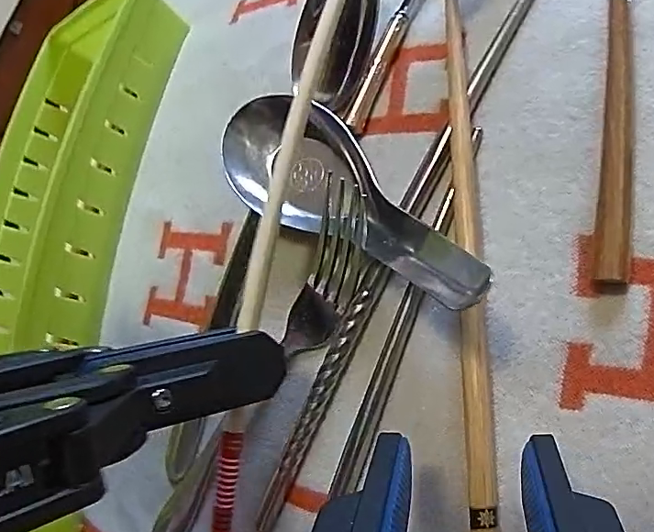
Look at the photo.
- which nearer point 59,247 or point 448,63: Point 448,63
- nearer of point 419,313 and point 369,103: Point 419,313
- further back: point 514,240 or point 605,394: Point 514,240
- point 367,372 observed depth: 162 mm
